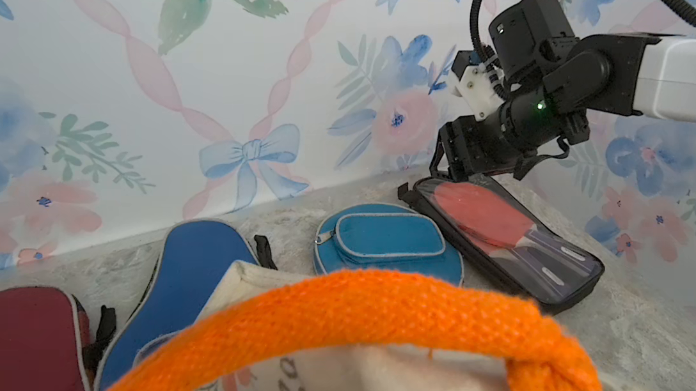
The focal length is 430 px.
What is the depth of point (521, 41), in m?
0.439
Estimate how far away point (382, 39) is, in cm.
63.7
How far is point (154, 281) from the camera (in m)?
0.451
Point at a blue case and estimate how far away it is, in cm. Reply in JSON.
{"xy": [375, 235], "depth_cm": 56.0}
